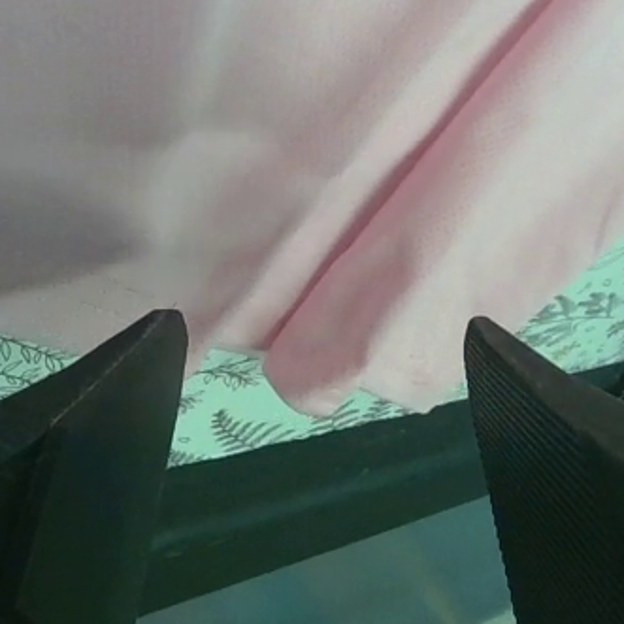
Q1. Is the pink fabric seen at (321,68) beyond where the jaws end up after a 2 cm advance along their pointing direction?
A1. yep

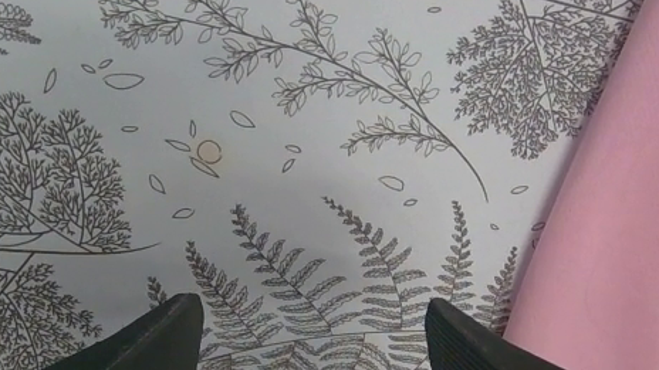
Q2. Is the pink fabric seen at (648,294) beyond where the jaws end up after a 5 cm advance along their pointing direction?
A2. nope

